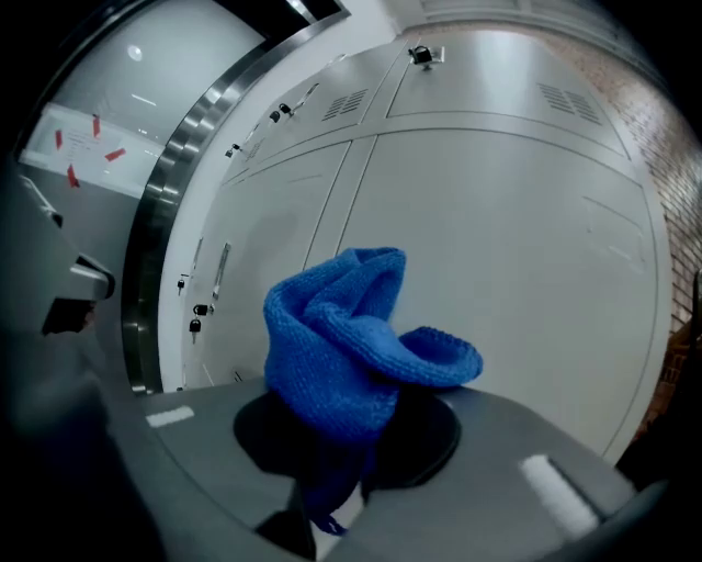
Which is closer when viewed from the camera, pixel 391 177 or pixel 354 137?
pixel 391 177

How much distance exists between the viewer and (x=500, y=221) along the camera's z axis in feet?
0.256

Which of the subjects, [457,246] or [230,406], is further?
[457,246]

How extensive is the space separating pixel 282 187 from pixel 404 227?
0.183 meters

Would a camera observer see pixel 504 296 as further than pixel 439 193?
No

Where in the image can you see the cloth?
[339, 351]

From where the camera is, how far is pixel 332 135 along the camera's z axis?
17.1cm

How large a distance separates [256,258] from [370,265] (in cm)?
17.9

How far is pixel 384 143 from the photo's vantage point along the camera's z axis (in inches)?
5.11

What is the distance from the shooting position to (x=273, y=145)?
0.864 feet

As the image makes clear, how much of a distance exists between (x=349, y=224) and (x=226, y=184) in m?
0.512

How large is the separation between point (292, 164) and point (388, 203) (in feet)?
0.580

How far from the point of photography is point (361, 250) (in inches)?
3.73

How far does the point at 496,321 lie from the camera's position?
7.3 cm

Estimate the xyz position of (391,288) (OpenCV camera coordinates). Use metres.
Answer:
(0.019, 0.004, 0.080)

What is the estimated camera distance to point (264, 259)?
18.5cm

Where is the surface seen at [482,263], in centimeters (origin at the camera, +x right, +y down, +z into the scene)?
(7.5, -0.9, 8.2)

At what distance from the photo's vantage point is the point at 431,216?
0.330 ft
